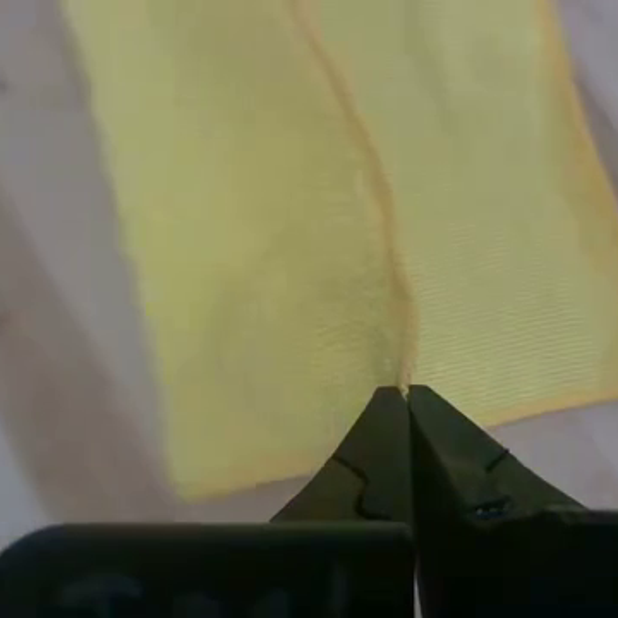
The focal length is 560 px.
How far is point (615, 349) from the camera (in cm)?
20.5
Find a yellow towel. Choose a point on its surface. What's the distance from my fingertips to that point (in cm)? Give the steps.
Where the fingertips would meet: at (395, 407), depth: about 10.9 cm
Yellow towel: at (378, 241), depth: about 20.8 cm
Forward = object depth - fingertip depth = 20.8 - 10.9 = 9.9 cm
Right of the fingertips: about 0.3 cm
Down from the fingertips: about -4.5 cm
Distance = sqrt(forward^2 + right^2 + down^2) = sqrt(9.9^2 + 0.3^2 + (-4.5)^2) = 10.9 cm
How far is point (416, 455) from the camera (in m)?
0.083
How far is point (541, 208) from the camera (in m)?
0.214
